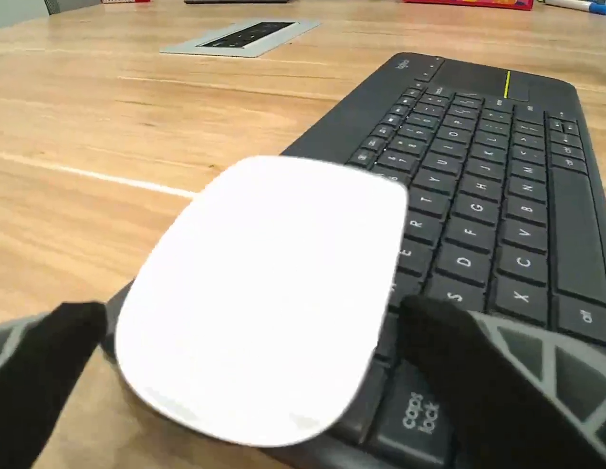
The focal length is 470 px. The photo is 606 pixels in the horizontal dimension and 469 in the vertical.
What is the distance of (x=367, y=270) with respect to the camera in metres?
0.13

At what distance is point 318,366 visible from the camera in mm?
109

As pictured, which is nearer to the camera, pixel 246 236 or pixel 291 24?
pixel 246 236

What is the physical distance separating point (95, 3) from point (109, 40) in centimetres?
61.8

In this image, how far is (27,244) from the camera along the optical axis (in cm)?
18.1

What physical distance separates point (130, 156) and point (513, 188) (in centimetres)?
19.7

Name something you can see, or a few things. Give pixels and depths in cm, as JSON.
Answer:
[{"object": "dark grey keyboard", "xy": [499, 190], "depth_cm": 19.2}, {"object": "white mouse", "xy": [262, 295], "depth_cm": 12.2}]

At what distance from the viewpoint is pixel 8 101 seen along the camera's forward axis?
34.6 cm

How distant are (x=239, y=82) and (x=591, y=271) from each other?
30.5cm

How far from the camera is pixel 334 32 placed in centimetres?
57.2

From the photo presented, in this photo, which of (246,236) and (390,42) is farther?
(390,42)

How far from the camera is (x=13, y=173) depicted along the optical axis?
23.7 centimetres

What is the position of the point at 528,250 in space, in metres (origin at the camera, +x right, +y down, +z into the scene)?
(0.078, 0.006, 0.161)

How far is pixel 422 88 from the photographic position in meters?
0.30

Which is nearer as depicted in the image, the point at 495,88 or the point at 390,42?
the point at 495,88

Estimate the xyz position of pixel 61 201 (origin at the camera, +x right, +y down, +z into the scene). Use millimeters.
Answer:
(-116, -14, 211)

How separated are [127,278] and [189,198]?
2.35 inches

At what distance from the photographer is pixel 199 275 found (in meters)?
0.13
